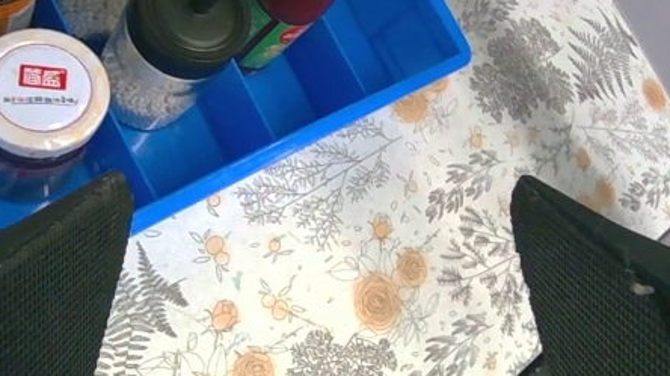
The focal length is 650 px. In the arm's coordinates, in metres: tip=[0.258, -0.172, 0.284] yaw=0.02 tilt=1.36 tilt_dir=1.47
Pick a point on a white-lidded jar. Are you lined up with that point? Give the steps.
White-lidded jar: pixel (38, 86)
Where the gripper would land if it went straight down: (82, 318)
Error right in the image ≈ -0.054 m
Error up in the image ≈ 0.086 m
Image right, in the arm's axes = (cos(yaw), sin(yaw)) = (cos(0.02), sin(0.02)) = (1.000, 0.020)
Image up, in the arm's axes = (-sin(yaw), cos(yaw)) = (-0.020, 1.000)
Move = error right × image right + error up × image up = -0.054 × (1.000, 0.020) + 0.086 × (-0.020, 1.000) = (-0.056, 0.085) m
New position = tip + move = (0.258, -0.172) + (-0.056, 0.085) = (0.202, -0.087) m
Distance to move = √((-0.056)² + 0.085²) = 0.102 m
Lined up (within 0.02 m)? 0.102 ≥ 0.02, so no
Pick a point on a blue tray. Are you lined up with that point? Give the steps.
Blue tray: pixel (384, 47)
Where the gripper would land if it went straight down: (82, 318)
Error right in the image ≈ 0.194 m
Error up in the image ≈ 0.222 m
Image right, in the arm's axes = (cos(yaw), sin(yaw)) = (cos(0.02), sin(0.02)) = (1.000, 0.020)
Image up, in the arm's axes = (-sin(yaw), cos(yaw)) = (-0.020, 1.000)
Move = error right × image right + error up × image up = 0.194 × (1.000, 0.020) + 0.222 × (-0.020, 1.000) = (0.190, 0.226) m
New position = tip + move = (0.258, -0.172) + (0.190, 0.226) = (0.448, 0.054) m
Distance to move = √(0.190² + 0.226²) = 0.295 m
Lined up (within 0.02 m)? 0.295 ≥ 0.02, so no
